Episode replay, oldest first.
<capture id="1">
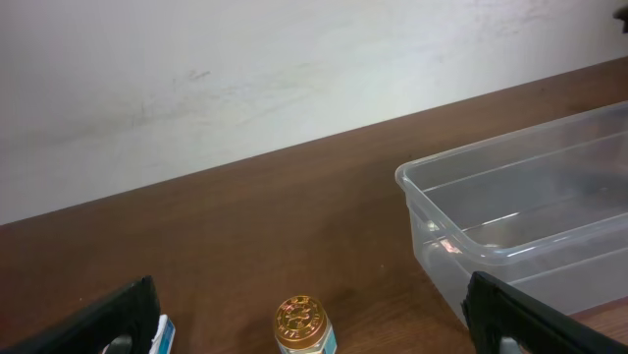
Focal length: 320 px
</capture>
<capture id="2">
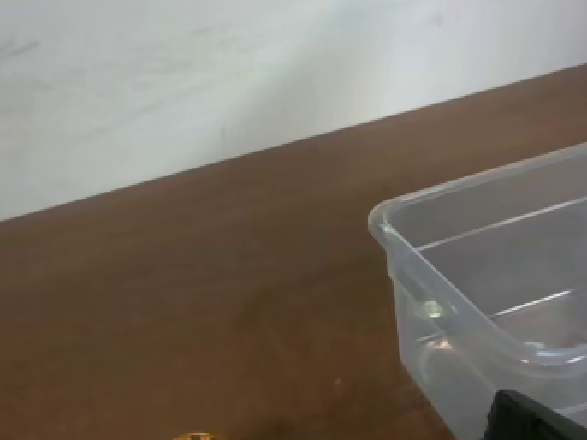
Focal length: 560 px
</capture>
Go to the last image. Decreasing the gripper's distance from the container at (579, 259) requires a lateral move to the right.
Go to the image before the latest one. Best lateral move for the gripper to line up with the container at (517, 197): right.
